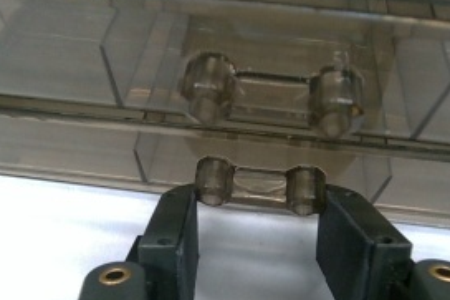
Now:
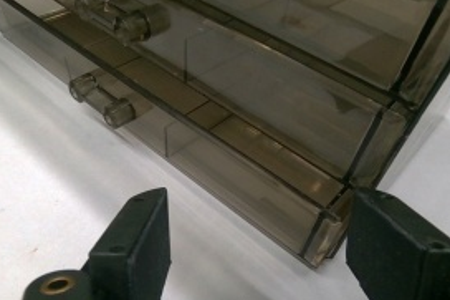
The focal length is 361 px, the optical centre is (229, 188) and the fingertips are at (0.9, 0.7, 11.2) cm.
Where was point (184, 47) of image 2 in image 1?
[445, 91]
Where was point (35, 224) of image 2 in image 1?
out of view
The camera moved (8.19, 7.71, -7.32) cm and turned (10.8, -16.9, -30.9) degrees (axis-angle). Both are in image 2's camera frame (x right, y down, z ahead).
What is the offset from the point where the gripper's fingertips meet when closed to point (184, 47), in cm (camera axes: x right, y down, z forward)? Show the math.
Match in image 1: (445, 91)
Lens distortion: small
With the camera's turn undone = (445, 91) rotated by (-10.8, 16.9, 30.9) degrees = (629, 333)
Shift in x = 629 - 184 = 445 px
Pixels from centre = 629 - 229 = 400 px
Depth = (focal length * move right - pixels from centre * move ahead) / shift = (361 * 8.19 - 400 * (-7.32)) / 445 = (2956.59 - (-2928)) / 445 = 5884.59 / 445 = 13.2 cm
Right of the camera = (x - centre x) * depth / focal length = (184 - 229) * 13.2 / 361 = -1.6 cm
Down from the camera = (y - centre y) * depth / focal length = (47 - 188) * 13.2 / 361 = -5.2 cm
Offset = (right, down, depth) - fingertips = (-1.6, -5.2, 13.2) - (0.9, 0.7, 11.2) = (-2.5, -5.9, 2.0) cm
Between the fingers? no
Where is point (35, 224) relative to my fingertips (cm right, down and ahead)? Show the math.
Match in image 1: out of view, so can't triangulate
Depth ~ 13.8 cm
Right of the camera = (x - centre x) * depth / focal length = (35 - 229) * 13.8 / 361 = -7.4 cm
Down from the camera = (y - centre y) * depth / focal length = (224 - 188) * 13.8 / 361 = 1.4 cm
Offset = (right, down, depth) - fingertips = (-7.4, 1.4, 13.8) - (0.9, 0.7, 11.2) = (-8.3, 0.7, 2.6) cm
Between the fingers? no
